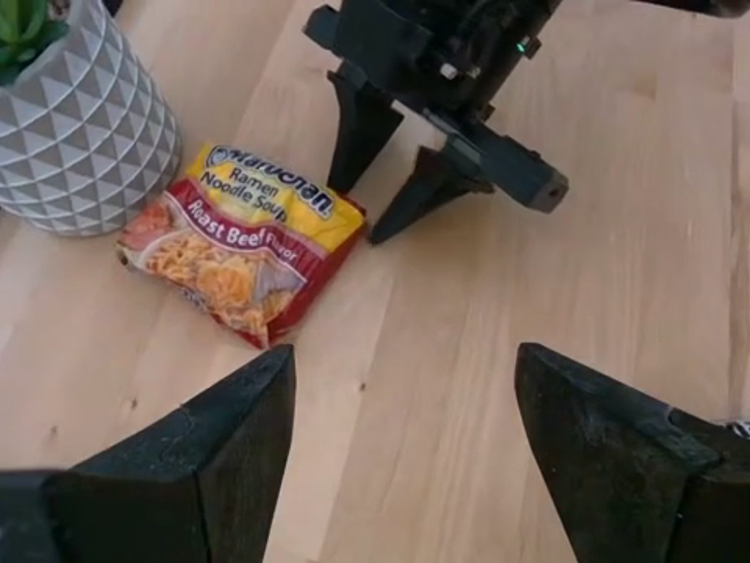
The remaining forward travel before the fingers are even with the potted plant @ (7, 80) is 16 centimeters.
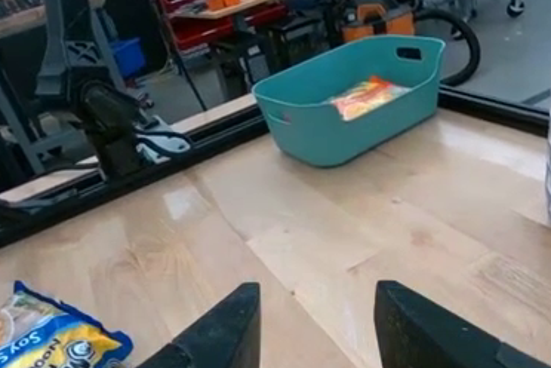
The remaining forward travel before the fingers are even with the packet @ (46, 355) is 16 centimeters.
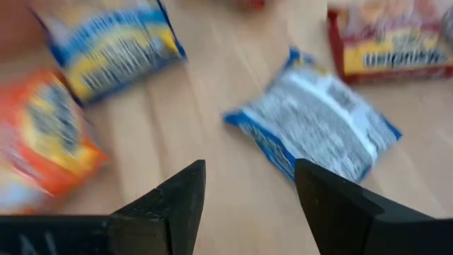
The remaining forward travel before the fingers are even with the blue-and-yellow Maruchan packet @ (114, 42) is 15 centimeters.
